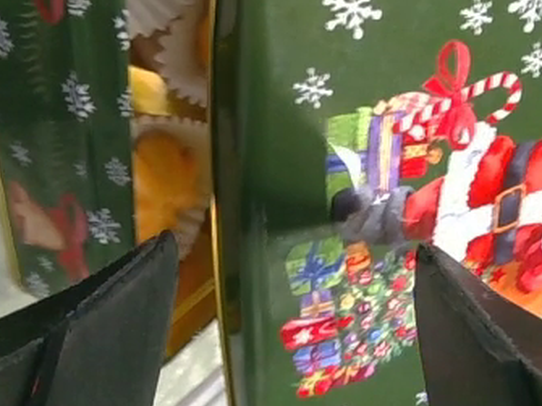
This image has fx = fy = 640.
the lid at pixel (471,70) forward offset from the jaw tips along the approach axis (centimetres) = 4.0
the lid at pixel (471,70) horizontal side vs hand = right
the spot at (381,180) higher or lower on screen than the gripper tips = higher
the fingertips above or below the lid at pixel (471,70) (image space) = below
